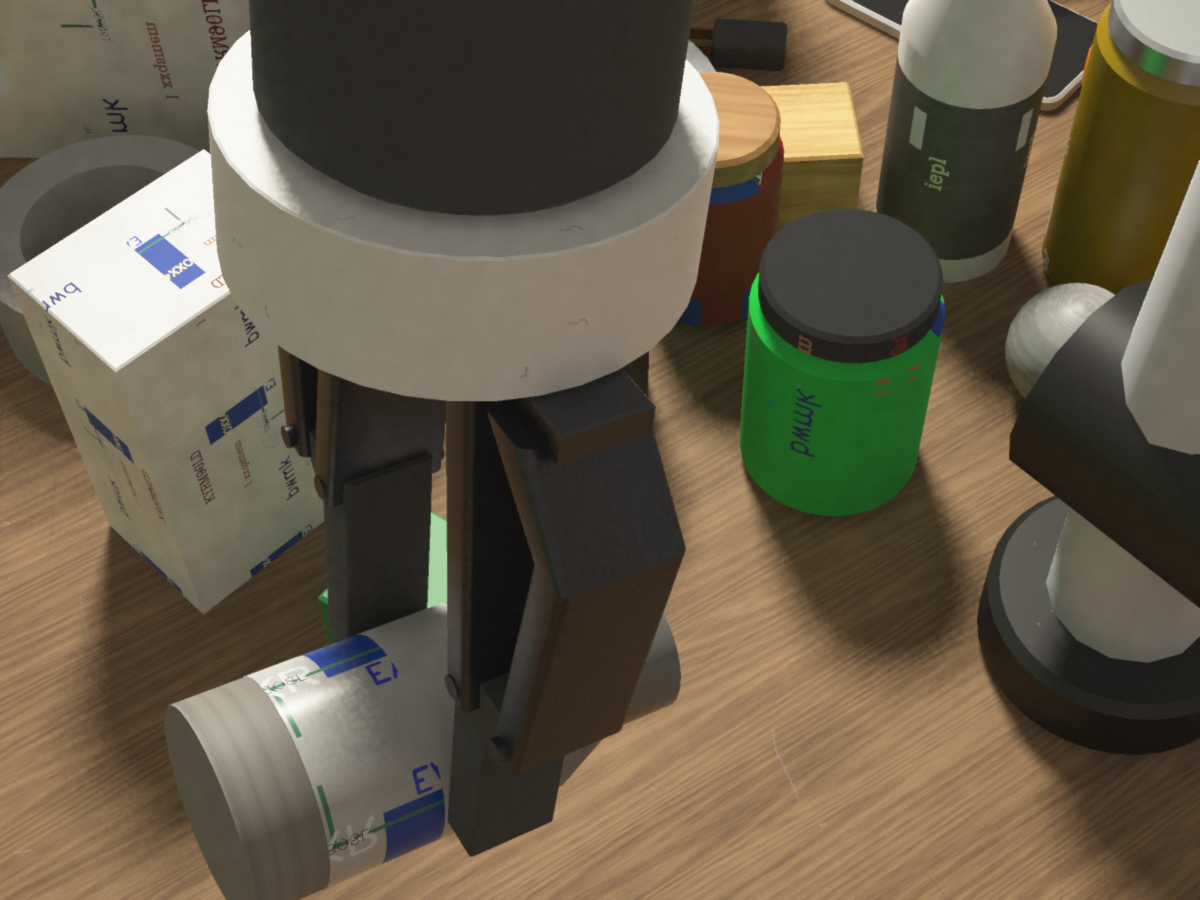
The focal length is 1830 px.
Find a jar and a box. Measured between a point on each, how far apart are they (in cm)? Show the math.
Jar: at (840, 360), depth ≈ 67.6 cm
Box: at (170, 389), depth ≈ 63.8 cm
Difference across the image ≈ 23.9 cm
Depth difference = 67.6 − 63.8 = 3.8 cm
Total distance = √(difference across the image² + depth difference²) = √(23.9² + 3.8²) = 24.2 cm
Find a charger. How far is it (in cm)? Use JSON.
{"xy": [744, 44], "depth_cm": 90.9}
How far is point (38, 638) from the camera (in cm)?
72.9
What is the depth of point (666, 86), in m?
0.245
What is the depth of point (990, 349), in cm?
81.0
